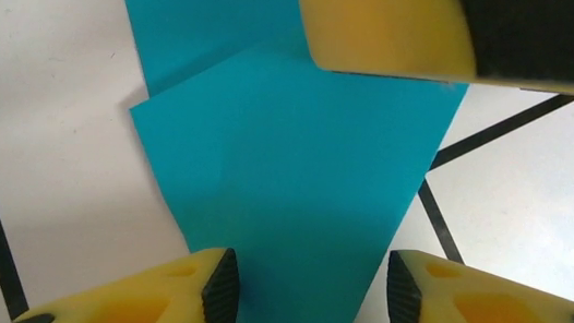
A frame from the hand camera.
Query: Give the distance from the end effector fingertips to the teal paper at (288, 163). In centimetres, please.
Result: 2.8 centimetres
